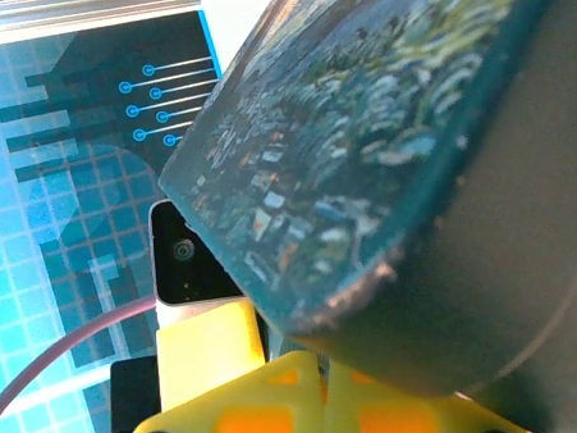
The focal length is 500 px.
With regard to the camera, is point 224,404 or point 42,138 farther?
point 42,138

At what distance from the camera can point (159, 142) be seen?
2.444 ft

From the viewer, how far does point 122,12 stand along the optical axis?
2.388 ft

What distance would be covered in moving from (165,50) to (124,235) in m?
0.283

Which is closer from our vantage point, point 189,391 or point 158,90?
point 189,391

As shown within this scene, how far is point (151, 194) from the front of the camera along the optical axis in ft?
2.419

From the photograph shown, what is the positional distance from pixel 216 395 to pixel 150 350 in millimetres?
689

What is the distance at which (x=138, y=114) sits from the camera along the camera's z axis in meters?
0.742

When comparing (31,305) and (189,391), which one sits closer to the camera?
(189,391)

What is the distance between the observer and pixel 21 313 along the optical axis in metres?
0.688

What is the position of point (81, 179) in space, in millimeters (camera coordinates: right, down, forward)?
(-290, -52, 716)

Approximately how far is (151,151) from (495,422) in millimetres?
724

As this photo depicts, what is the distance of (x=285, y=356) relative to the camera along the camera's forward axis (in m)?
0.089

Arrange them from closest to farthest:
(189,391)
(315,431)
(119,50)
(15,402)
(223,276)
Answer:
(315,431) → (189,391) → (223,276) → (15,402) → (119,50)

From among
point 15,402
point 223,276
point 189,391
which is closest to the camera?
point 189,391

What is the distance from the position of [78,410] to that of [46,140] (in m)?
0.369

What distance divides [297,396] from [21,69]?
2.530 feet

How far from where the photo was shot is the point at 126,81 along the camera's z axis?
0.740 meters

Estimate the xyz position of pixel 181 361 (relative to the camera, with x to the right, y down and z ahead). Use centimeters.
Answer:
(-2.5, 3.4, 12.2)

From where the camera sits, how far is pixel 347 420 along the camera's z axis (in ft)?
0.220

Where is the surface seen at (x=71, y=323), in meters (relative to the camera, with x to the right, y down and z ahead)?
(-0.293, 0.144, 0.700)

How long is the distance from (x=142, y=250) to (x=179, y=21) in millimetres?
352

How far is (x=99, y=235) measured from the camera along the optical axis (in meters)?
0.716
